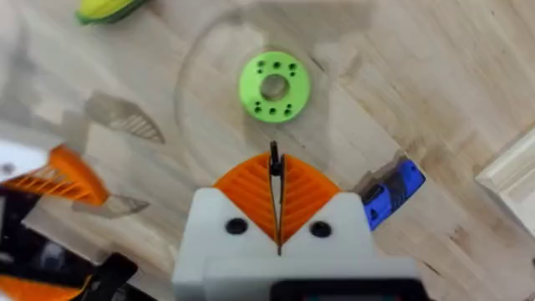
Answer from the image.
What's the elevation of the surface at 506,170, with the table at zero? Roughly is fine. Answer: 2 cm
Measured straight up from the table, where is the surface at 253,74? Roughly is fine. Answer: 2 cm
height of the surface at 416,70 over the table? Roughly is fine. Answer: 0 cm
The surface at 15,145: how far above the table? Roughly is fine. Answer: 18 cm
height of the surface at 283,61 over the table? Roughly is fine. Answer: 2 cm
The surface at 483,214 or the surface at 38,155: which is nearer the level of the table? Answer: The surface at 483,214
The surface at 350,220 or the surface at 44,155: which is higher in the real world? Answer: The surface at 350,220
